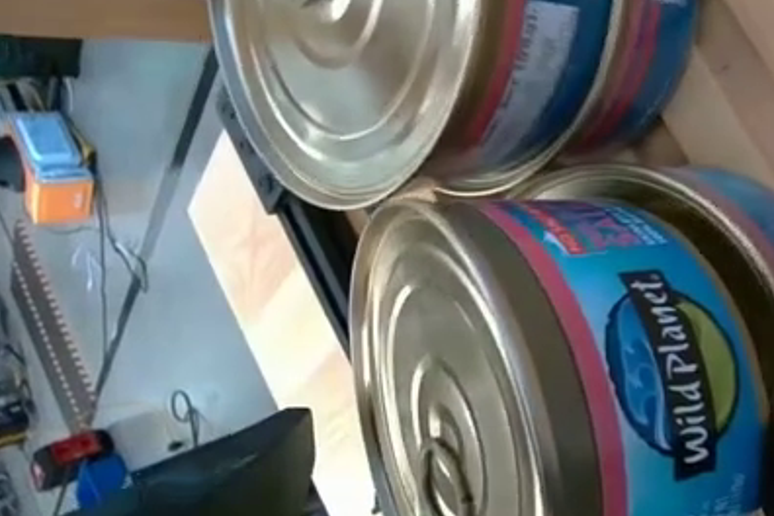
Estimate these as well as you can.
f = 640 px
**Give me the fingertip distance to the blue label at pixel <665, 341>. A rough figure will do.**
31 mm

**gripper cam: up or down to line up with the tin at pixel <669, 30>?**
Up

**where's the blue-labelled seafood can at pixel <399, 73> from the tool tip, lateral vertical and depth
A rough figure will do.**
20 mm left, 60 mm up and 26 mm forward

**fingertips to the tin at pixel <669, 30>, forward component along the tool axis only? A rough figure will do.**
57 mm

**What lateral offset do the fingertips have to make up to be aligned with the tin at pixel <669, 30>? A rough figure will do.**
37 mm right

